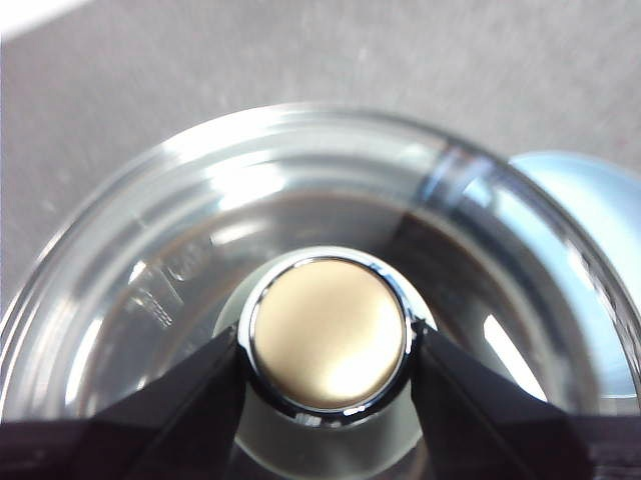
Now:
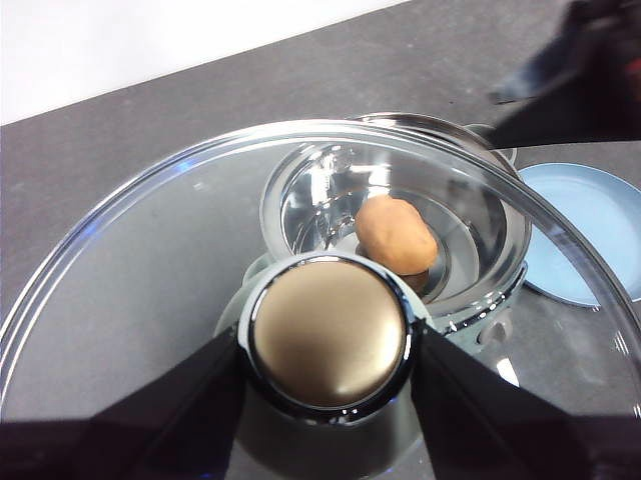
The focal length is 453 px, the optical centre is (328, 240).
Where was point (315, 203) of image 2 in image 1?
hidden
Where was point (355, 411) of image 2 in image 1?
moved
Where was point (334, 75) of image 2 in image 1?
[156, 59]
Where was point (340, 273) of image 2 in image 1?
moved
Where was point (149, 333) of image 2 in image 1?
out of view
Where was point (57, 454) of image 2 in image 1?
on the gripper
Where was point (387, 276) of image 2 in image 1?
moved
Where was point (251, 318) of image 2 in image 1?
moved
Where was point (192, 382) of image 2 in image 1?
on the gripper
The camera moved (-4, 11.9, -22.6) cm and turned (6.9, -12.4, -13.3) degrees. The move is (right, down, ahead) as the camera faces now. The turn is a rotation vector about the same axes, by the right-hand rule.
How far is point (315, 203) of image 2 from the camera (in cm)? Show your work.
Same point in image 1: hidden, so can't triangulate
Depth ≈ 44.3 cm
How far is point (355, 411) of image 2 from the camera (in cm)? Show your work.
Same point in image 1: it moved, so can't triangulate
Depth ≈ 9.9 cm
